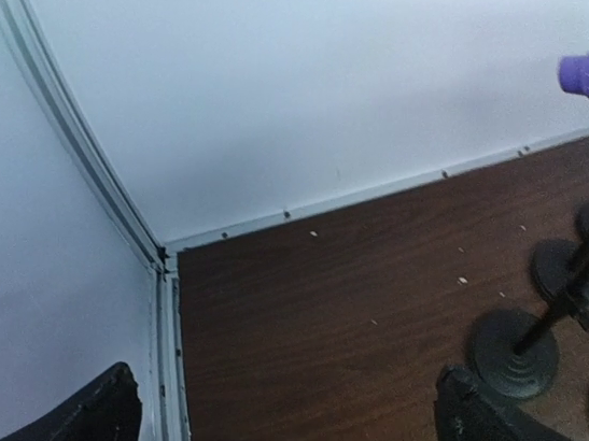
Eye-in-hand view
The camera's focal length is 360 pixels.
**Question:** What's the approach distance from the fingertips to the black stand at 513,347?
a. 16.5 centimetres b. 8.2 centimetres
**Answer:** a.

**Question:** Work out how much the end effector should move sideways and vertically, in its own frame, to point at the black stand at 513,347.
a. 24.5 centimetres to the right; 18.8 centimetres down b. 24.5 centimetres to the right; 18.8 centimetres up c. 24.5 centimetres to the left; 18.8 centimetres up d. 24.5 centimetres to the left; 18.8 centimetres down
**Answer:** a.

